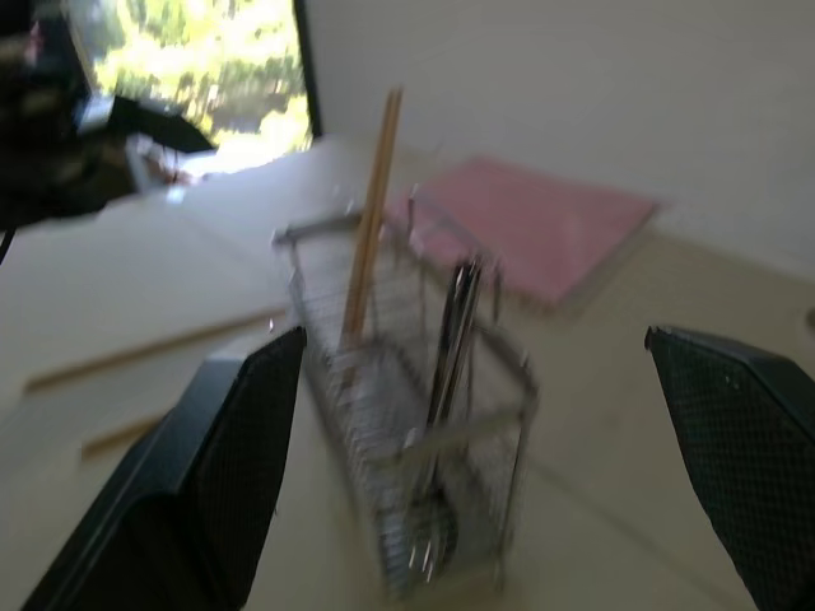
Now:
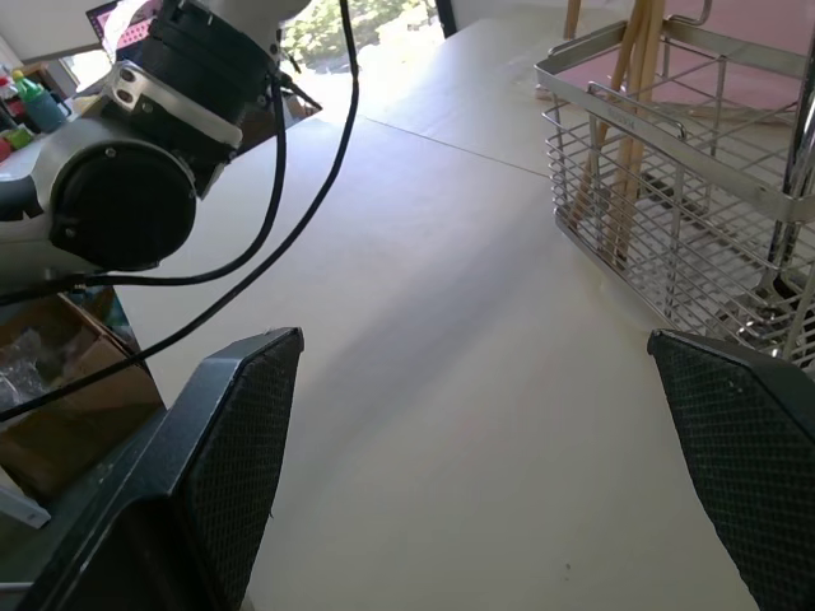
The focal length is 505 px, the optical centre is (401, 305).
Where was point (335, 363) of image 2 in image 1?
[27, 552]
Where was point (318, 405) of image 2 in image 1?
out of view
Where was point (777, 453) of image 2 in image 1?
on the gripper
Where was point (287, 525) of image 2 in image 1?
out of view
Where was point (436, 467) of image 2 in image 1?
out of view
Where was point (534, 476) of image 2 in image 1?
out of view
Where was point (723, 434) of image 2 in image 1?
on the gripper
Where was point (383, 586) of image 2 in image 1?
out of view
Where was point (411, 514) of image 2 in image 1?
out of view
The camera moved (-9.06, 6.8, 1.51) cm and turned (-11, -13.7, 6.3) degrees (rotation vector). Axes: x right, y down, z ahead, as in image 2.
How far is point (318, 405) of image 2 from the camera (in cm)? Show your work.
Same point in image 1: out of view, so can't triangulate
Depth by eye ≈ 35.2 cm
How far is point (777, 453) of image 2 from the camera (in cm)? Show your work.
Same point in image 1: it moves with the camera, so can't triangulate
Depth by eye ≈ 6.6 cm
